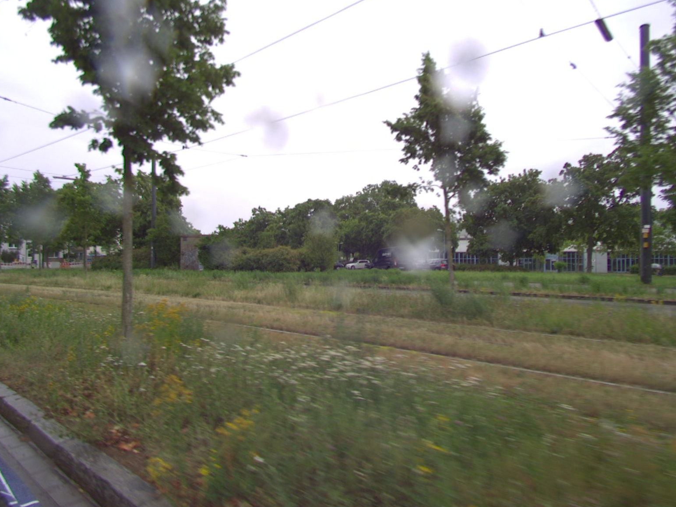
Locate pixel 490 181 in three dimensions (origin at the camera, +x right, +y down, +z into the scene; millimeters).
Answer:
(4366, -1993, 12486)

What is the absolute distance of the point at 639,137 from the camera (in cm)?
959

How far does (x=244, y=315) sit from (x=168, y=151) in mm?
6079

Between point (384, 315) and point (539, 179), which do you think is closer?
point (384, 315)

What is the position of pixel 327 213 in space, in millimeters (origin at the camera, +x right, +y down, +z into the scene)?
(-1109, -4389, 48974)

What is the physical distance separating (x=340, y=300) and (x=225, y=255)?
82.1 ft

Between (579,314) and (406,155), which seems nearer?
(579,314)

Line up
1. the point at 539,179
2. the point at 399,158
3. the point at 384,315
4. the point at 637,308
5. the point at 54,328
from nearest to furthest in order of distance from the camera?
the point at 54,328, the point at 637,308, the point at 384,315, the point at 399,158, the point at 539,179

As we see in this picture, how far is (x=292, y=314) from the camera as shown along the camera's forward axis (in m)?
11.1

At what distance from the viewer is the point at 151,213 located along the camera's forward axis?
4596cm

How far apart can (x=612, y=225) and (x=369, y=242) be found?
152 feet

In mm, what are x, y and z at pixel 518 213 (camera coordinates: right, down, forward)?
(16461, -3561, 39620)

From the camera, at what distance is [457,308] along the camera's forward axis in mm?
11211

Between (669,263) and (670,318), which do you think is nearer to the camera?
(670,318)

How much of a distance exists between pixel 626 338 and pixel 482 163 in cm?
591

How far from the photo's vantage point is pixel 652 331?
8061 mm

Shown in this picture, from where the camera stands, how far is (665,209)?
2802cm

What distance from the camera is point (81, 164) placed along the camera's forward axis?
2733cm

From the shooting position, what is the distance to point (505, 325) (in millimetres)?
9491

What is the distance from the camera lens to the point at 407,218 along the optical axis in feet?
190

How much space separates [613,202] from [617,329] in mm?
31092

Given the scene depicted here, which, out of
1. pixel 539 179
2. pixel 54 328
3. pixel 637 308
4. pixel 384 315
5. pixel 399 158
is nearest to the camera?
pixel 54 328

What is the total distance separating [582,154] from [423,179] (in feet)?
88.4
